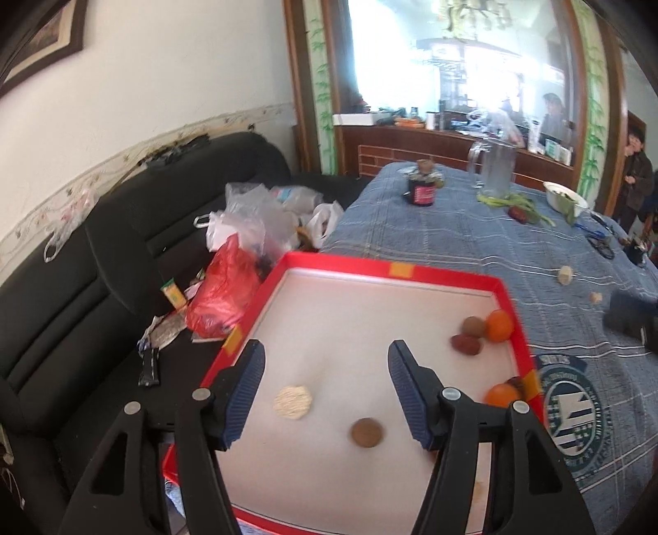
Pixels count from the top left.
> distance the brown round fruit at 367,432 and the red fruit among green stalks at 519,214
49.7 cm
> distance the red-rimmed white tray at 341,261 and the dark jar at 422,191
27.1 cm
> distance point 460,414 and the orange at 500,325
18.3 cm
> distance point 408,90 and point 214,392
146.6 cm
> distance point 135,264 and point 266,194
51.0 cm
